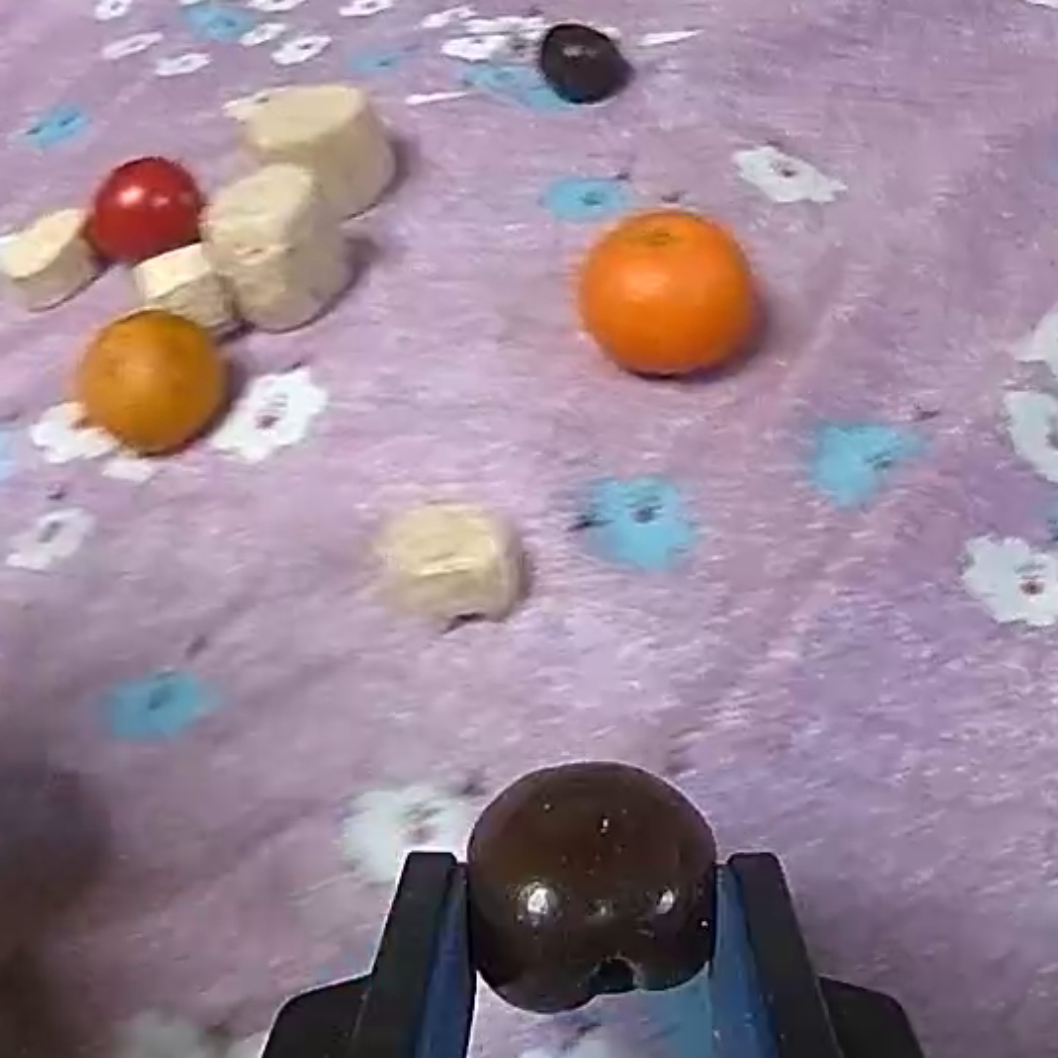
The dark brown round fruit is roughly 2.4 cm across.
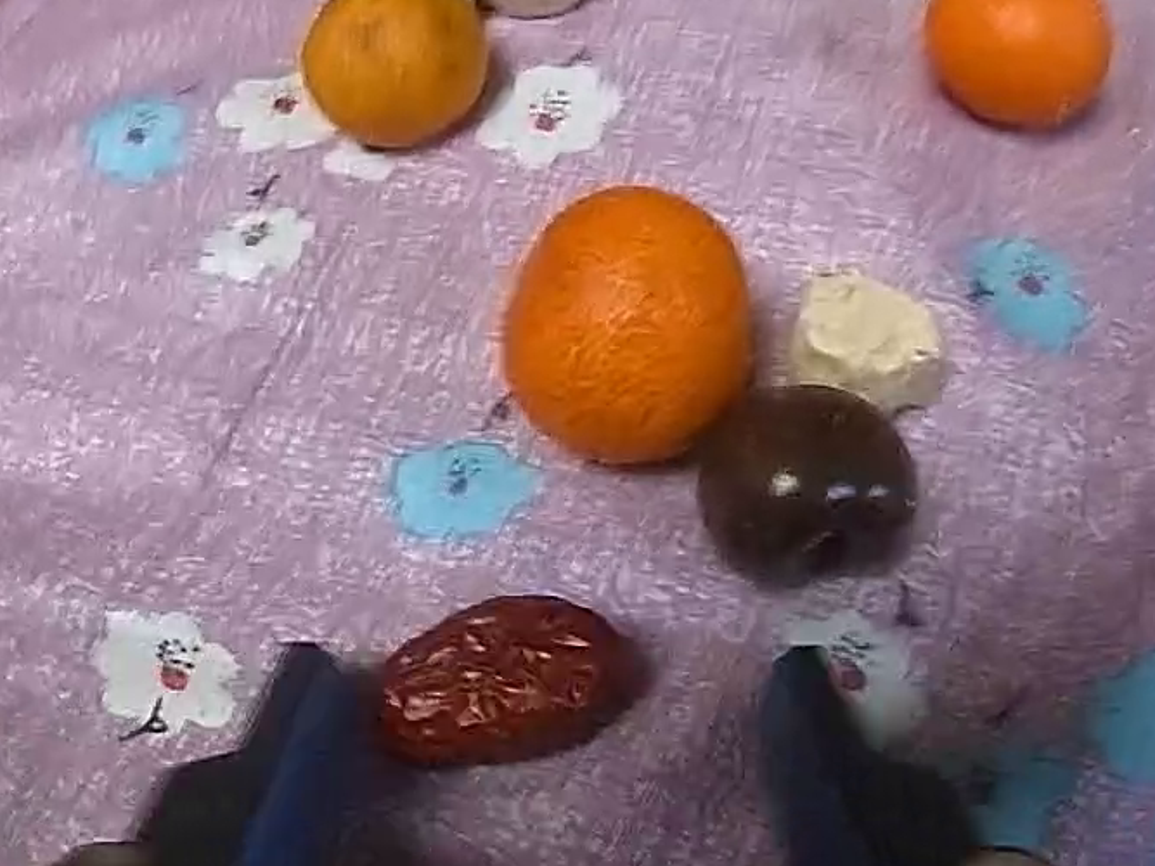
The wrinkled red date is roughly 1.9 cm across.
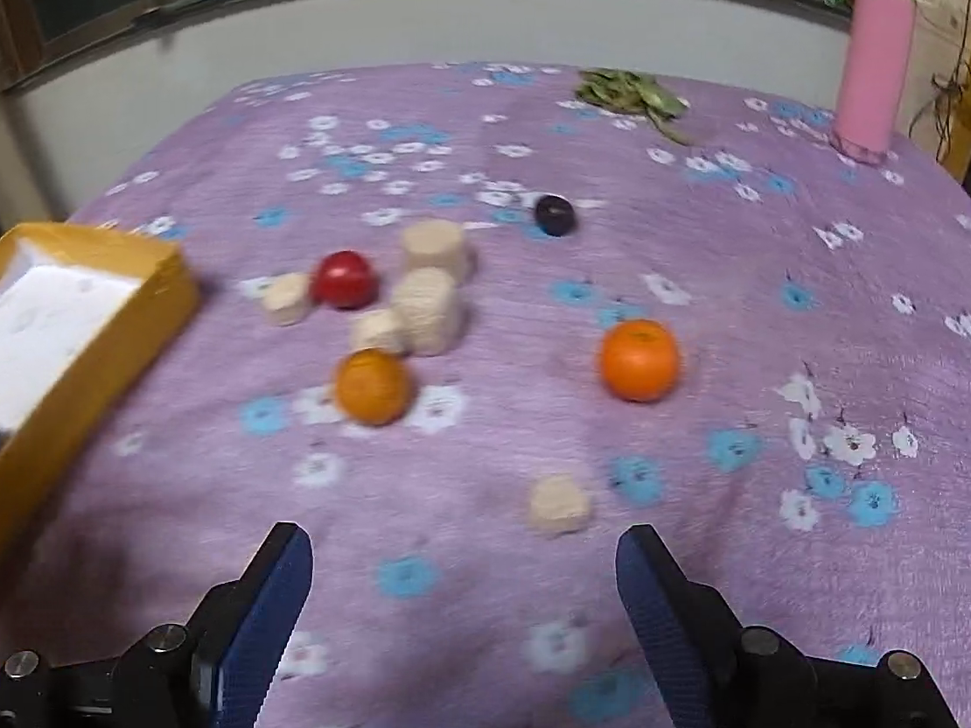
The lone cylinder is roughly 2.3 cm across.
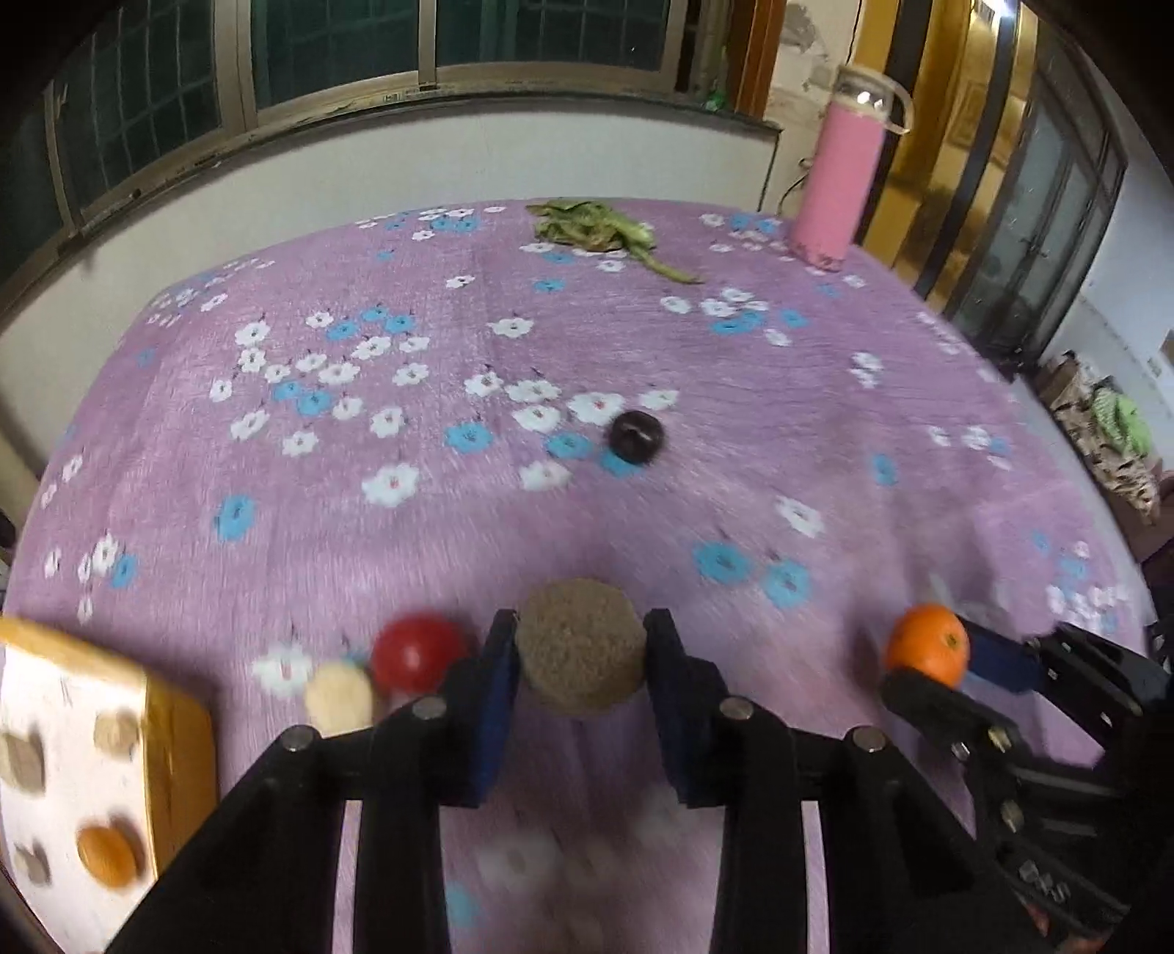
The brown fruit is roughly 3.0 cm across.
